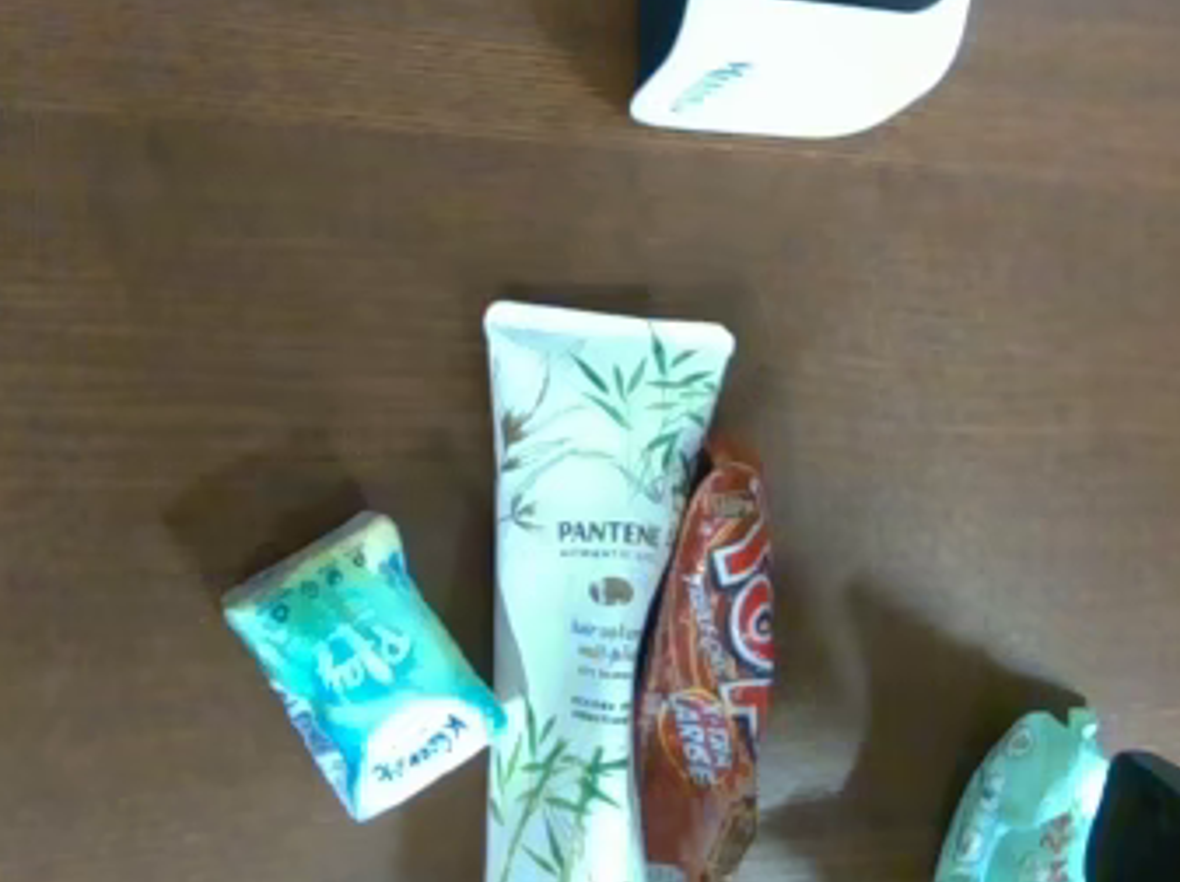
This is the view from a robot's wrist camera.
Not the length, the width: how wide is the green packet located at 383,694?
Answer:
4.9 centimeters
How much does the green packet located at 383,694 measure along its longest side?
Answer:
7.4 centimeters
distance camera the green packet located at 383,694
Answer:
31.0 centimeters
